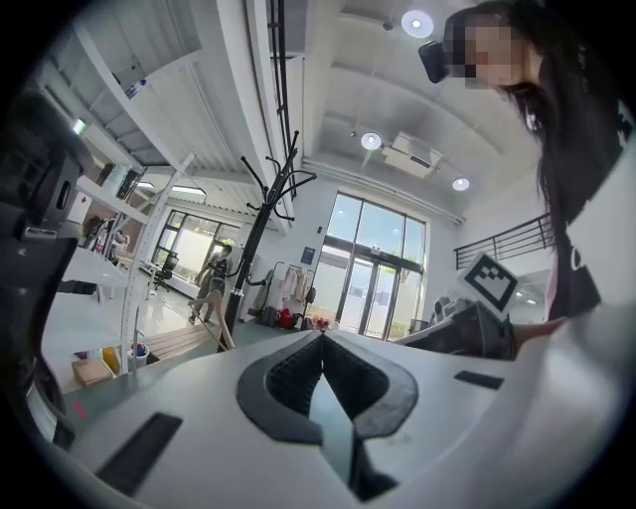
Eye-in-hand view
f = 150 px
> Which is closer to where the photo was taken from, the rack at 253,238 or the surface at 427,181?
the rack at 253,238
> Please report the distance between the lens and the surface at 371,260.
4489 mm
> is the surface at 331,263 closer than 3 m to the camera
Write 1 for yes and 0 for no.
0
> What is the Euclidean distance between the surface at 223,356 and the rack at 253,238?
591 mm
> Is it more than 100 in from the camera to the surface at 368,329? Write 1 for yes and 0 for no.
1
